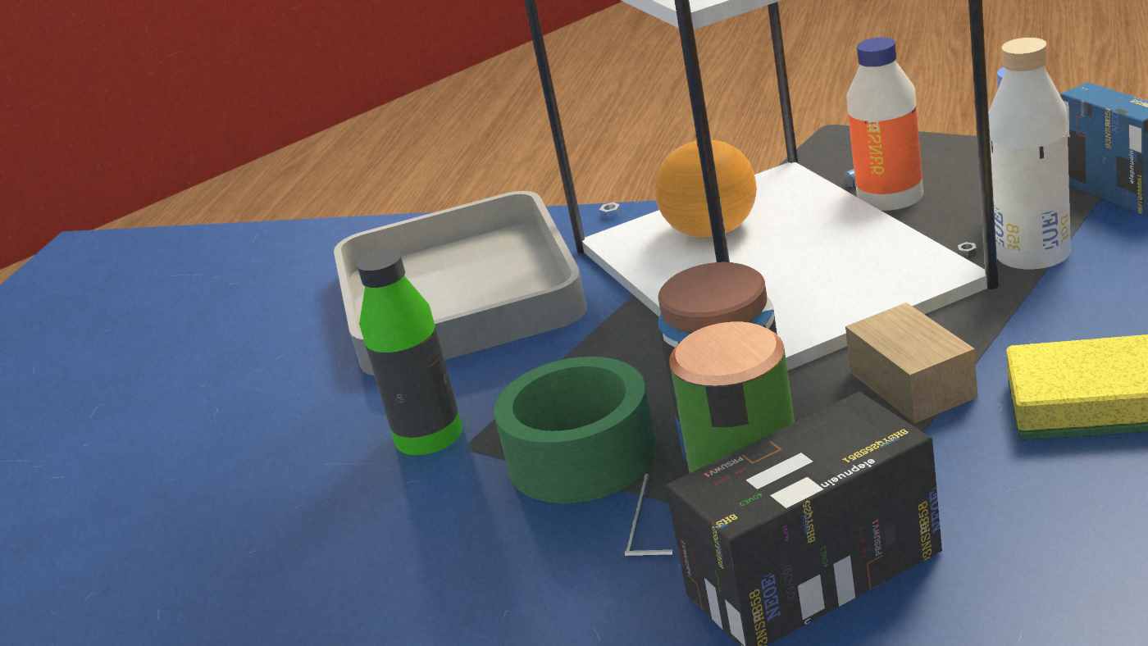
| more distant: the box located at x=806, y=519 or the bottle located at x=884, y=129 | The bottle |
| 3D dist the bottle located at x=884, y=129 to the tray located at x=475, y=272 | 36 cm |
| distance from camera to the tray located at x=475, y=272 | 127 cm |
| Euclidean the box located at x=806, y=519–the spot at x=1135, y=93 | 307 cm |
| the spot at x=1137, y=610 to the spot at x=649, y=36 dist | 389 cm |
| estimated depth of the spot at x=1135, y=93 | 353 cm |
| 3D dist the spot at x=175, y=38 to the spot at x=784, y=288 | 322 cm |
